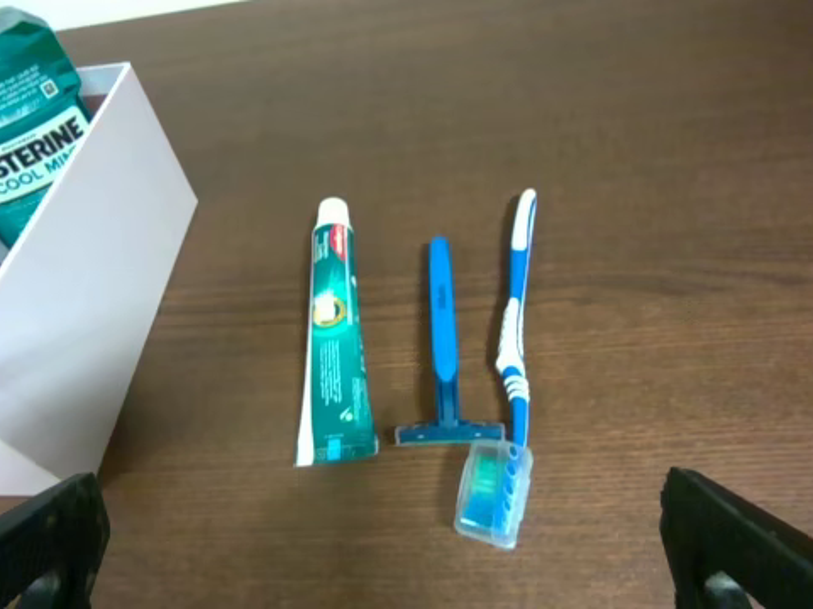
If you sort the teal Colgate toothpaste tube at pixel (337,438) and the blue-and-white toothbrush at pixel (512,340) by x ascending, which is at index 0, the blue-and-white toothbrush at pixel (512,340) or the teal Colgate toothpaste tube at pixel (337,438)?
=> The teal Colgate toothpaste tube.
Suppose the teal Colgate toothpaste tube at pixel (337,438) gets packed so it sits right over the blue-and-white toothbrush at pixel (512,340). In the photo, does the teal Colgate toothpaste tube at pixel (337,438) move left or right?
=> Right.
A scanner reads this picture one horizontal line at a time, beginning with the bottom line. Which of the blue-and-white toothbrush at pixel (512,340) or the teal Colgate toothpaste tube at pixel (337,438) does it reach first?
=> The teal Colgate toothpaste tube.
